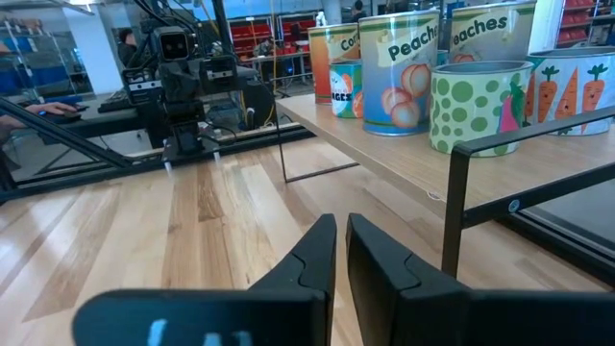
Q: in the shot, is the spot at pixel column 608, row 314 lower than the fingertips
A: Yes
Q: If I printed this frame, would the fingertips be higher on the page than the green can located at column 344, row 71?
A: No
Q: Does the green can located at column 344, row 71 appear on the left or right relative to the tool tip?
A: Right
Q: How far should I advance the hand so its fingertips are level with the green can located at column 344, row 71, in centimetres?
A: Approximately 25.3 cm
